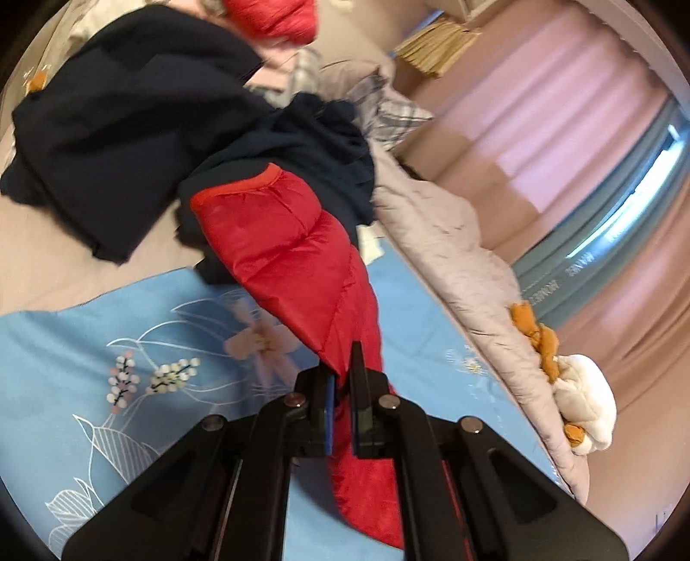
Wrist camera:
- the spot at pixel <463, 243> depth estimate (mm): 956
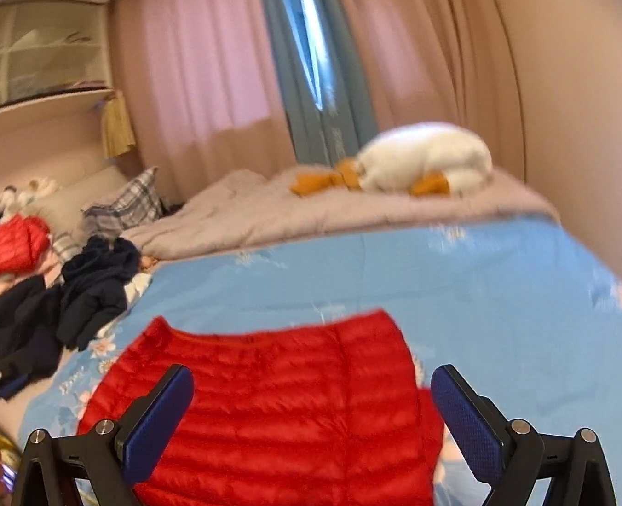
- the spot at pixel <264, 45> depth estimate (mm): 1219
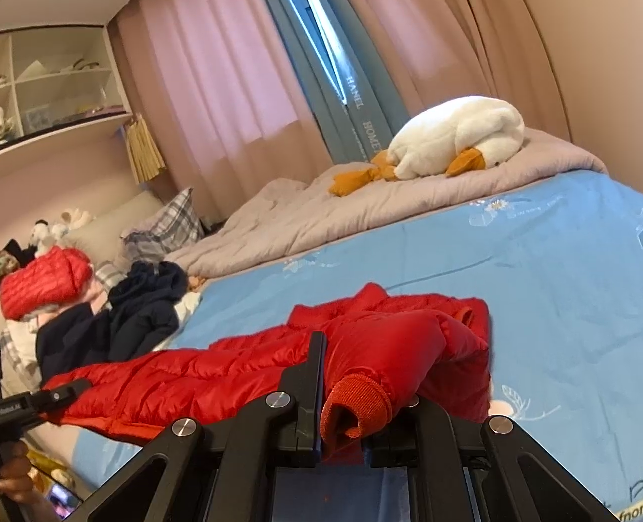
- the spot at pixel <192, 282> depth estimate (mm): 1110
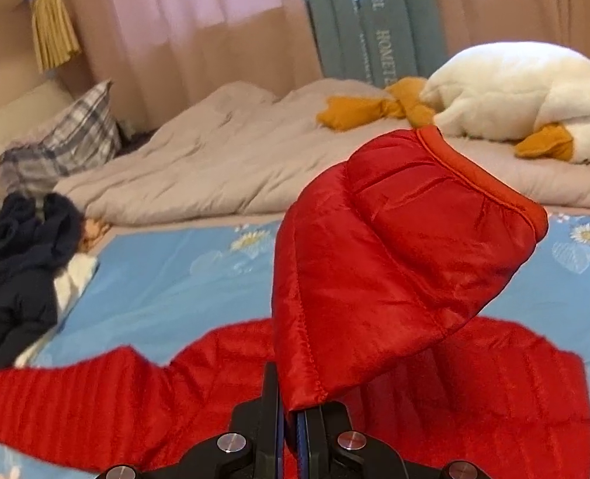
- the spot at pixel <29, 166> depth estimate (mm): 822
